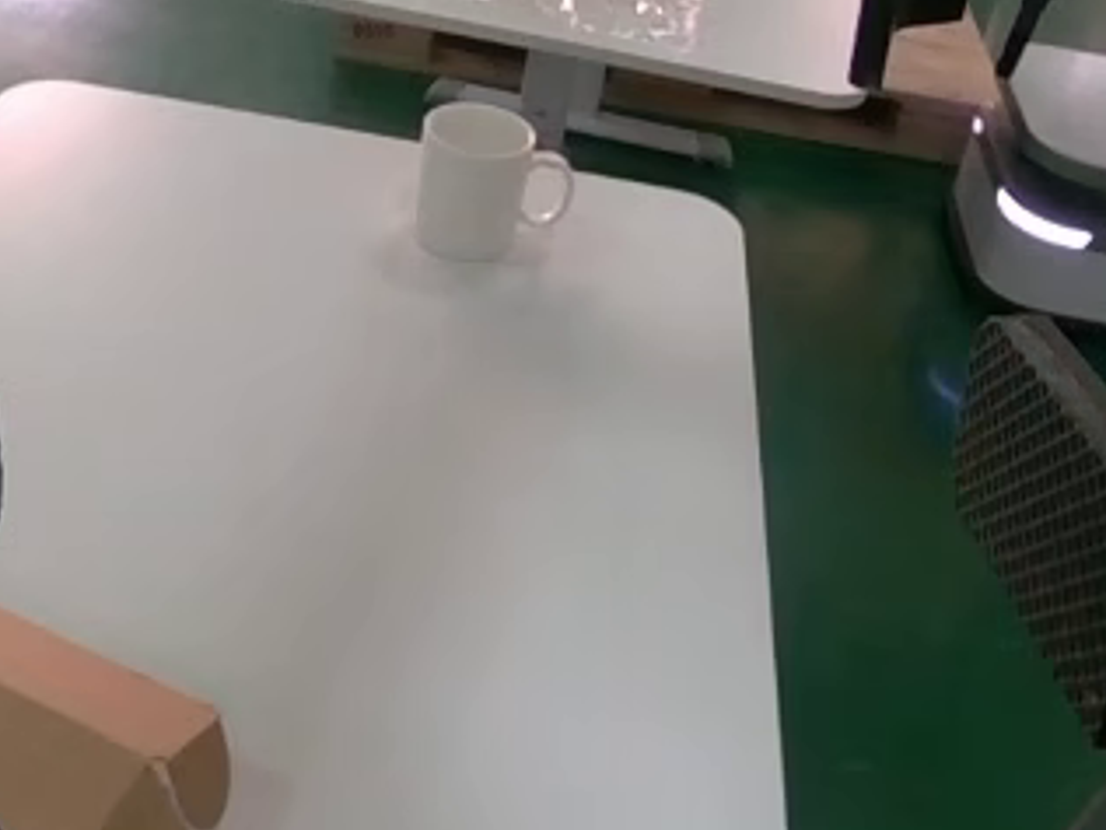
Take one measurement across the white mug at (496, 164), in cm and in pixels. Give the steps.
True size: about 10.0 cm
Edges: (491, 258), (500, 111)
Apparent size = sqrt((500 - 491)^2 + (258 - 111)^2) = 147 px
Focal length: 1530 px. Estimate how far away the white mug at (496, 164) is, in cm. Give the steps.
Distance = focal length * true size / apparent size = 1530 * 10.0 / 147 = 104.1 cm
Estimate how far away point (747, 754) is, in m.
0.708
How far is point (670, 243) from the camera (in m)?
1.078
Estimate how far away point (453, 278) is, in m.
1.026
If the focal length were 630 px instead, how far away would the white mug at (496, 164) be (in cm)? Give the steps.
Distance = focal length * true size / apparent size = 630 * 10.0 / 147 = 42.9 cm
